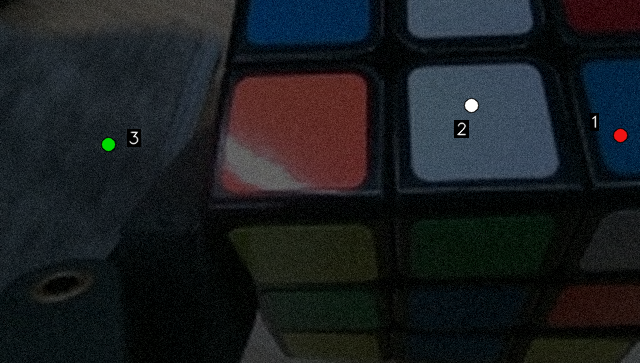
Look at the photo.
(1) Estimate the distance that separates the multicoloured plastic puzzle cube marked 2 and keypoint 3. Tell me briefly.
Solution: 12.1 cm or so.
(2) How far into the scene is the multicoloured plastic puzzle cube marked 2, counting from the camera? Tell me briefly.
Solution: 6.9 cm.
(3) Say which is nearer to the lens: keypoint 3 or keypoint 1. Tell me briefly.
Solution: That's keypoint 1.
